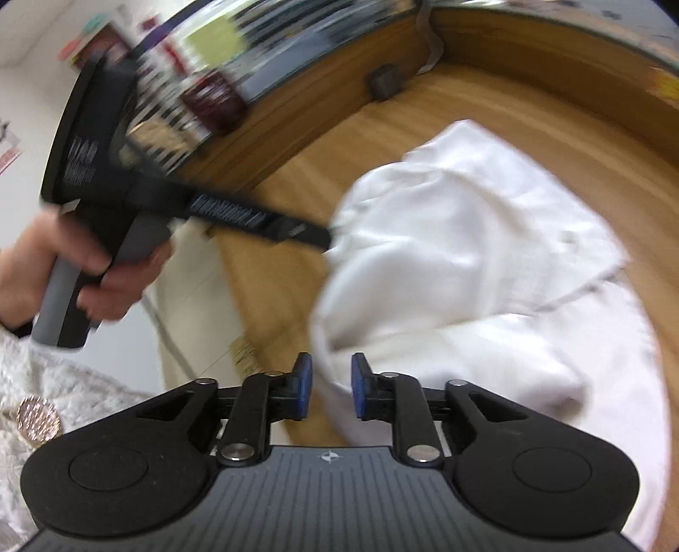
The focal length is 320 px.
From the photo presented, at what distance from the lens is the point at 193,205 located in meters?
0.141

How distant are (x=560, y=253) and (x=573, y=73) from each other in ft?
0.977

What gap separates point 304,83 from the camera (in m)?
0.436

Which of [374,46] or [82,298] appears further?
[374,46]

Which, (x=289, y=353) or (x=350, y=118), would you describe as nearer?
(x=289, y=353)

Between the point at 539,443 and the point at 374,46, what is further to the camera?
the point at 374,46

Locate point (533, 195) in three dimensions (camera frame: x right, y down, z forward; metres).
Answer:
(0.217, -0.104, 0.302)

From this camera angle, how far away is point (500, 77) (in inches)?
16.61

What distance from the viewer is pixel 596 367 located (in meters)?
0.200

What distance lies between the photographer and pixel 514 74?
390 mm

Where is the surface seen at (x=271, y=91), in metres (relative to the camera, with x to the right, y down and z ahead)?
(-0.110, -0.307, 0.421)

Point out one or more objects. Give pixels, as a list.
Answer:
- cream knitted sleeve [55,382]

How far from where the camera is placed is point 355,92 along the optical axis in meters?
0.489

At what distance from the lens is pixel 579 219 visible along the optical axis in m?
0.258

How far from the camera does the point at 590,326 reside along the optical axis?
0.715 feet

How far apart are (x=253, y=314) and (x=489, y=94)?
0.505 m

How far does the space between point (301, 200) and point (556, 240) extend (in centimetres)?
36.2

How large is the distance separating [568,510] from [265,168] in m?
0.566
